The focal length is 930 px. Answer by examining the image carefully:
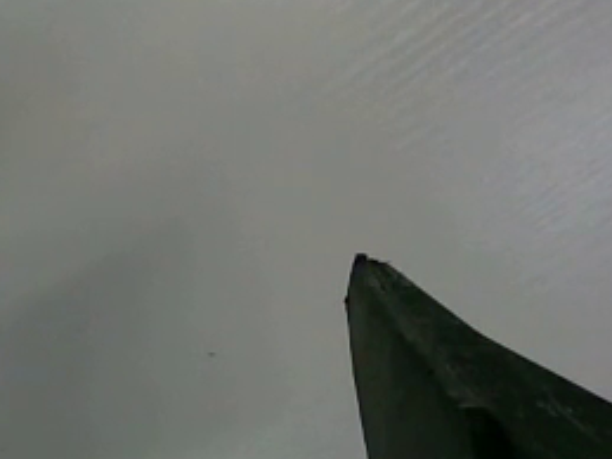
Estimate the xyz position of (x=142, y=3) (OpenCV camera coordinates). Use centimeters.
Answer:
(-4.3, -5.9, 23.6)

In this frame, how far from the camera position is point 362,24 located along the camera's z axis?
24.7 centimetres

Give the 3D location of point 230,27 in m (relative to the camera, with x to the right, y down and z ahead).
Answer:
(-0.020, -0.053, 0.241)

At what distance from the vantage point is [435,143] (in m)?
0.259

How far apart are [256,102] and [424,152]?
0.160ft

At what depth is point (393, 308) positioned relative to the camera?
120mm

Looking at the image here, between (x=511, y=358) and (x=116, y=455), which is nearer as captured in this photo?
(x=511, y=358)

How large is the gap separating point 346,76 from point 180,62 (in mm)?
45

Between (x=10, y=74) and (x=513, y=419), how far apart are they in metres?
0.187

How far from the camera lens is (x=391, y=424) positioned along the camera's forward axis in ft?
0.398

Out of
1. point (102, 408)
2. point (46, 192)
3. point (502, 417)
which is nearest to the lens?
point (502, 417)

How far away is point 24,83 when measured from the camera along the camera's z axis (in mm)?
237

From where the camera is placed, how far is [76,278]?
254mm

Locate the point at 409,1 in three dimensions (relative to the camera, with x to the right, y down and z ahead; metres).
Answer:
(0.027, -0.061, 0.247)

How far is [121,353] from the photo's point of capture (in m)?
0.262

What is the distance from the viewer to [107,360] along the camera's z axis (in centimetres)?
26.2

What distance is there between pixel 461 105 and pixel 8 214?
0.127 m

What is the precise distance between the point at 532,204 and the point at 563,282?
0.026 metres

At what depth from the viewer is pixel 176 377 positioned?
0.875 feet

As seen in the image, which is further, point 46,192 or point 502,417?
point 46,192

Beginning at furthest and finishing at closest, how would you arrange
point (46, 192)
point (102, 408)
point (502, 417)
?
point (102, 408) → point (46, 192) → point (502, 417)

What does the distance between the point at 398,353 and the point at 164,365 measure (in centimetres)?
16.1
